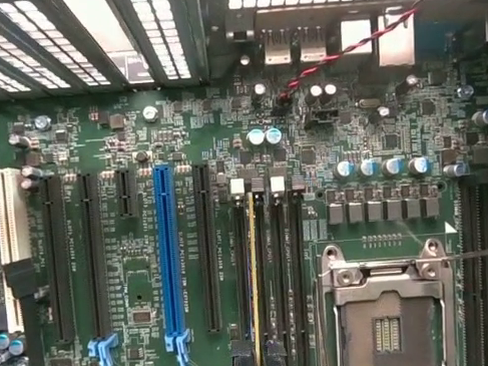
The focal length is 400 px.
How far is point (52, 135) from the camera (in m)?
0.213
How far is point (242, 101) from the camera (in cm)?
21.2
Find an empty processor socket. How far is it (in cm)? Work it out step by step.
Position in the image: (390, 326)
Edges: (335, 322), (455, 314)
Span in pixels = sqrt((455 - 335)^2 + (322 - 314)^2) = 120 px
True span ≈ 6.7 cm
Depth = focal length * true span / span in pixels = 400 * 6.7 / 120 = 22.3 cm
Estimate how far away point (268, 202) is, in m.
0.211
